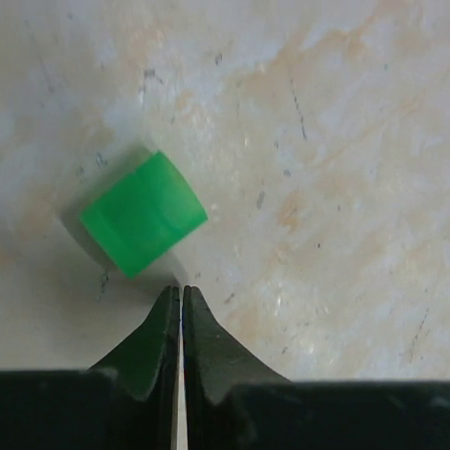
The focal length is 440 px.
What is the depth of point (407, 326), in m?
0.215
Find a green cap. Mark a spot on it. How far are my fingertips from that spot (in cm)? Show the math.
Where the fingertips would meet: at (180, 297), depth ≈ 14.9 cm
Green cap: at (146, 213), depth ≈ 12.7 cm
Forward = object depth − fingertip depth = 12.7 − 14.9 = -2.2 cm
Right of the fingertips ≈ -1.0 cm
Down from the fingertips ≈ -2.7 cm
Total distance = √(forward² + right² + down²) = √((-2.2)² + (-1.0)² + (-2.7)²) = 3.6 cm
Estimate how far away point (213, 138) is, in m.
0.138
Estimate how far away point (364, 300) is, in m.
0.195
